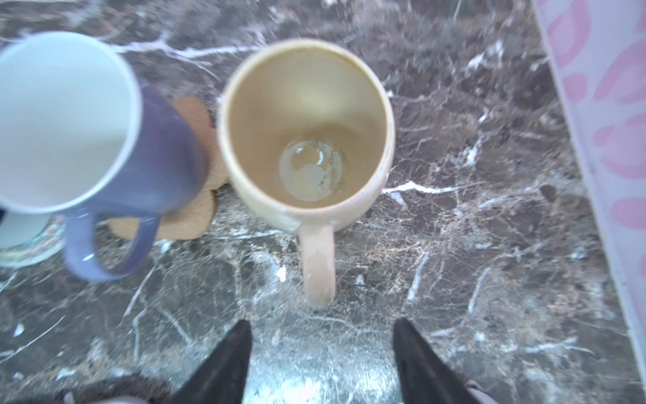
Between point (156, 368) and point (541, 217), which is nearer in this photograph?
point (156, 368)

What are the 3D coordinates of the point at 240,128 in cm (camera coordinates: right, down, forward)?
(-4.3, -3.7, 12.1)

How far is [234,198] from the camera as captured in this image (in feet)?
0.66

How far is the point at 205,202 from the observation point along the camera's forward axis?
0.638ft

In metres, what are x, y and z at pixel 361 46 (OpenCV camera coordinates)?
(0.041, -0.144, 0.225)

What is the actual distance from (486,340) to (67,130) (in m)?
0.35

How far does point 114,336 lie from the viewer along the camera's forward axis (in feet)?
0.61

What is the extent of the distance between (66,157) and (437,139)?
11.34 inches

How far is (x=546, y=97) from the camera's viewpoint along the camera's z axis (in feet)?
0.73

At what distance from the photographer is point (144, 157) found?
0.397 ft

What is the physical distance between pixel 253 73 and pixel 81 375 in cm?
25.8

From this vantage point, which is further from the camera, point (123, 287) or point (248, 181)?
point (123, 287)

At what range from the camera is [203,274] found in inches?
7.62

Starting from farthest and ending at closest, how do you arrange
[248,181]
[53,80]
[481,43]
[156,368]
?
[481,43]
[156,368]
[53,80]
[248,181]

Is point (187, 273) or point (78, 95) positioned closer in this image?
point (78, 95)

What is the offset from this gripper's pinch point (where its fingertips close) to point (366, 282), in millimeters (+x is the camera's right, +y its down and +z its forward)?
(41, 15, 102)

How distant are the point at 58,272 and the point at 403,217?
30.0cm

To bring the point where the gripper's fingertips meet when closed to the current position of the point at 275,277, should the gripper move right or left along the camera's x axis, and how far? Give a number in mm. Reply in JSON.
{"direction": "left", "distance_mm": 38}

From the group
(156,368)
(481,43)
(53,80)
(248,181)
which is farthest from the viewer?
(481,43)

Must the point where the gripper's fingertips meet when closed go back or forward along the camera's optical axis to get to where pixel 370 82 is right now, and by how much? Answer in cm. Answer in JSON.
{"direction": "forward", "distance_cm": 2.2}

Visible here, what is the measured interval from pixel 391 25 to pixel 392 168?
139 mm

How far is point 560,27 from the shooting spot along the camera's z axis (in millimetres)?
278

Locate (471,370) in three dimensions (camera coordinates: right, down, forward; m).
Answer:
(0.127, 0.133, 0.191)

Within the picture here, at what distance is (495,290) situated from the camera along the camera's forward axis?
0.655 ft

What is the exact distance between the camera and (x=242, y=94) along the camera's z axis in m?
0.12

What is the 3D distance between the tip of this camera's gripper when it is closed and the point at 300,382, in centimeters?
12.7

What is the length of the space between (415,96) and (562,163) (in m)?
0.15
